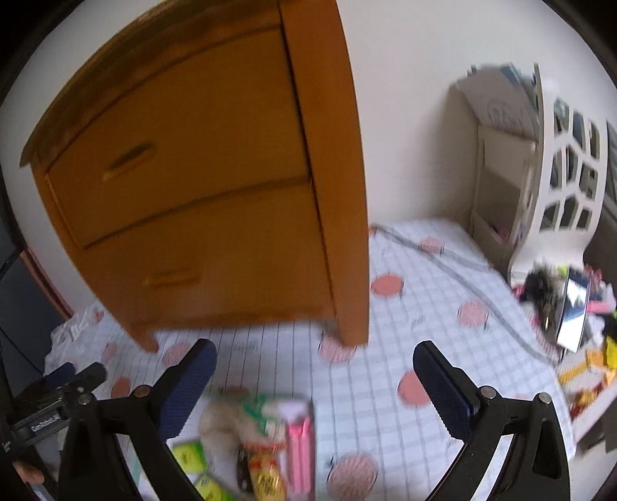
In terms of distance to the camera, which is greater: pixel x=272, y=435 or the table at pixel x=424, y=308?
the table at pixel x=424, y=308

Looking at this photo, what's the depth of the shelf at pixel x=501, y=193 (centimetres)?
approximately 56.7 centimetres

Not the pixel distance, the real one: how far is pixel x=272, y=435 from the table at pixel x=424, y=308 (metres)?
approximately 0.339 metres

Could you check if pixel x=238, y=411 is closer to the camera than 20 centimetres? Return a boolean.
false

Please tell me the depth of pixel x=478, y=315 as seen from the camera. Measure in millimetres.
approximately 367 millimetres

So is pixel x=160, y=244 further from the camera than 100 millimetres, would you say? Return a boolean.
true

